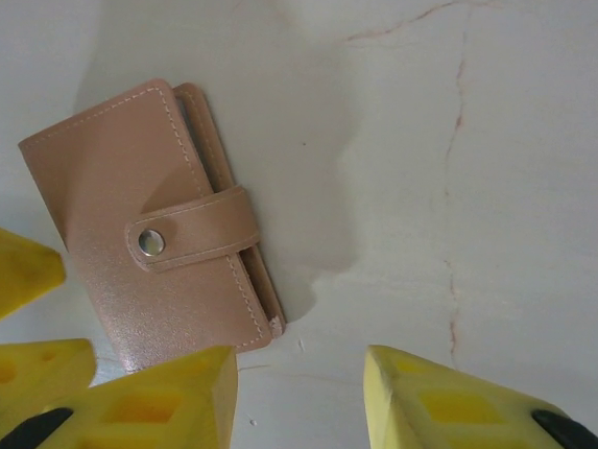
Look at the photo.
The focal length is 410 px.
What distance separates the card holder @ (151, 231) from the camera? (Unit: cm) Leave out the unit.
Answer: 14.4
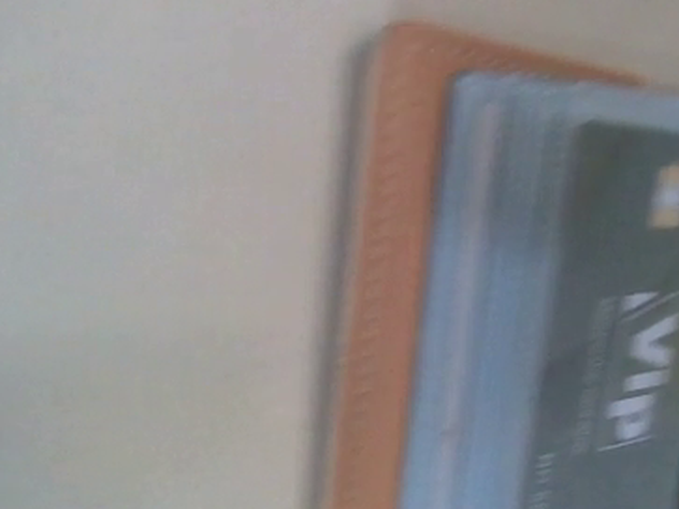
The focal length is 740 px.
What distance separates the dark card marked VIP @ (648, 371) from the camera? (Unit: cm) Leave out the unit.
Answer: 13.2
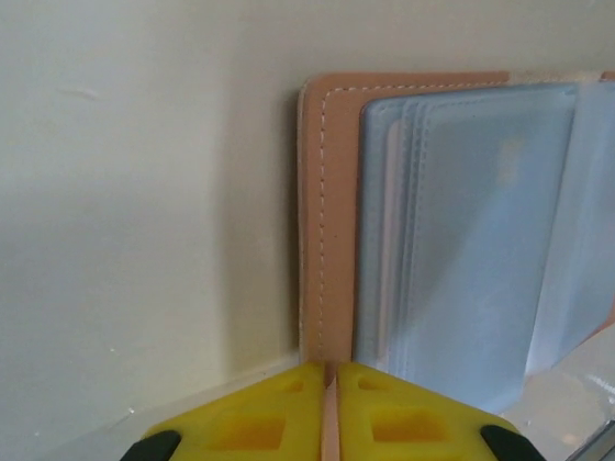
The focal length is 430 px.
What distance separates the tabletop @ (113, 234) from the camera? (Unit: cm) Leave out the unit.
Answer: 6.6
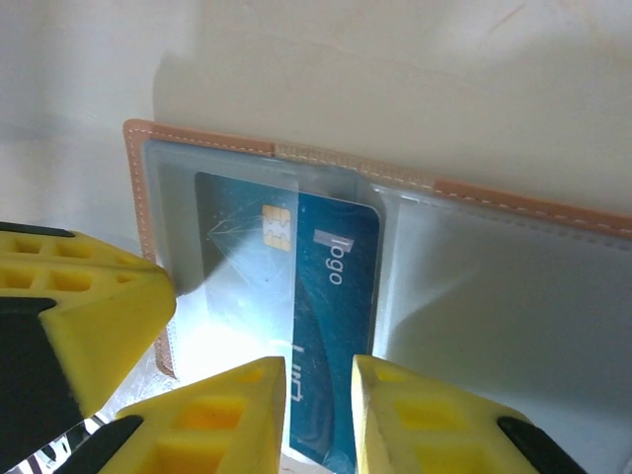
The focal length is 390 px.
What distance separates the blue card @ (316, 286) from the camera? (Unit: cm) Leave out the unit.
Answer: 10.1
